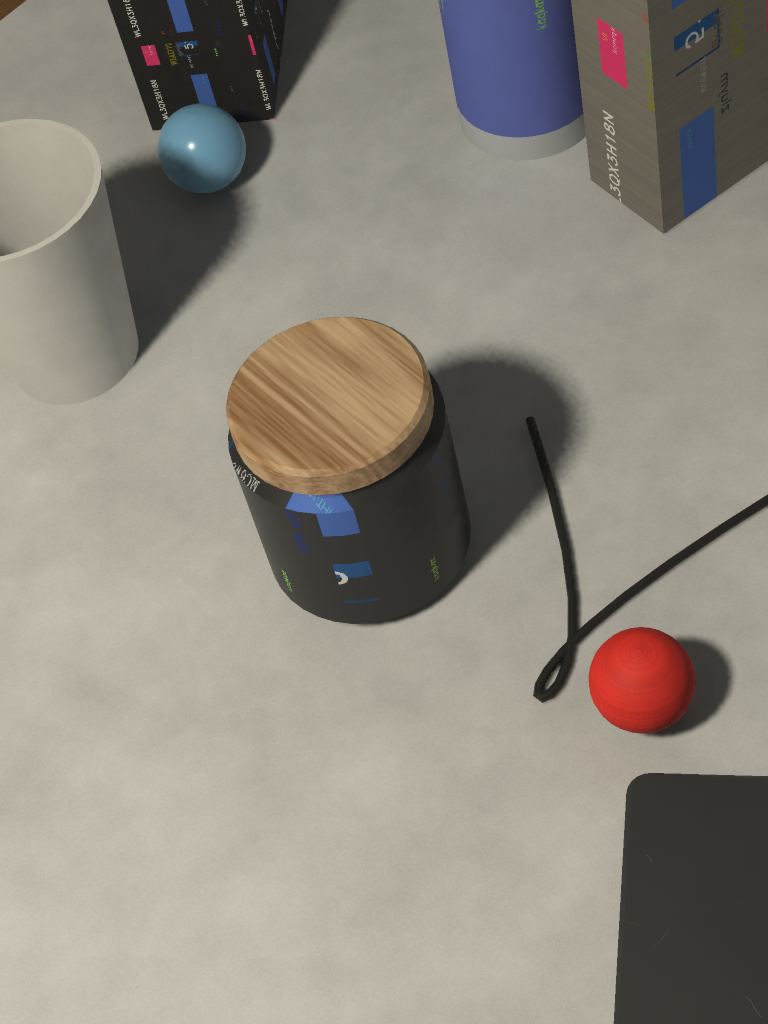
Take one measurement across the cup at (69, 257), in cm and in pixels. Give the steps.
True span ≈ 12.6 cm
Endpoints: (69, 126), (69, 403)
Apparent span = 403 − 126 = 277 px
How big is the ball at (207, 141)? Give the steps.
True span ≈ 4.2 cm
Endpoints: (170, 179), (232, 117)
Apparent span = √((232 − 170)² + (179 − 117)²) = 88 px
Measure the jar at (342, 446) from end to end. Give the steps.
True span ≈ 12.4 cm
Endpoints: (302, 323), (399, 616)
Apparent span = √((399 − 302)² + (616 − 323)²) = 309 px
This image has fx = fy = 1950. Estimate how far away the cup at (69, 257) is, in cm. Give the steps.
Depth = focal length × true span ÷ apparent span = 1950 × 12.6 ÷ 277 = 88.7 cm
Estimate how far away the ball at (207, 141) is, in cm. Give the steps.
Depth = focal length × true span ÷ apparent span = 1950 × 4.2 ÷ 88 = 93.1 cm
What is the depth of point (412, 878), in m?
0.721
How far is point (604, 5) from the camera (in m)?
0.814
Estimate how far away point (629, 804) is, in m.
0.711
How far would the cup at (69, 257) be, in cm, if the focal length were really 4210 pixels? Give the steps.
Depth = focal length × true span ÷ apparent span = 4210 × 12.6 ÷ 277 = 191.5 cm
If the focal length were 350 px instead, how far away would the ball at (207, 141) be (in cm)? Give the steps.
Depth = focal length × true span ÷ apparent span = 350 × 4.2 ÷ 88 = 16.7 cm
